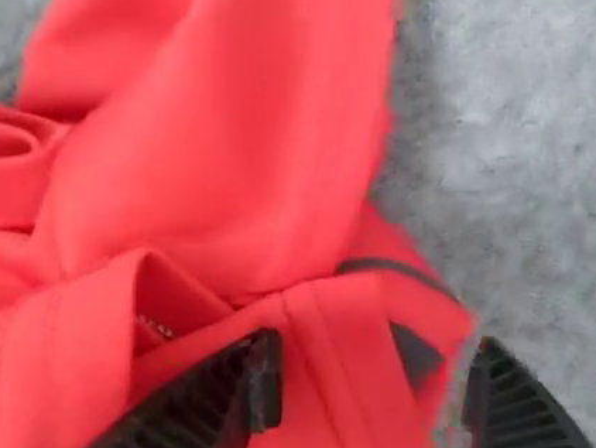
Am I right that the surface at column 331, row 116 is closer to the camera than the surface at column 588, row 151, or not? yes
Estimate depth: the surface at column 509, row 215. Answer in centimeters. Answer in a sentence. Seen from the camera, the surface at column 509, row 215 lies at a depth of 16.1 cm.
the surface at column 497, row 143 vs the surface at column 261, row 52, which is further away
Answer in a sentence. Of the two, the surface at column 497, row 143 and the surface at column 261, row 52, the farther is the surface at column 497, row 143.
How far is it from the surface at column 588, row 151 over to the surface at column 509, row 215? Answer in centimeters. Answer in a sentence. The segment joining the surface at column 588, row 151 and the surface at column 509, row 215 has a length of 2.4 cm.
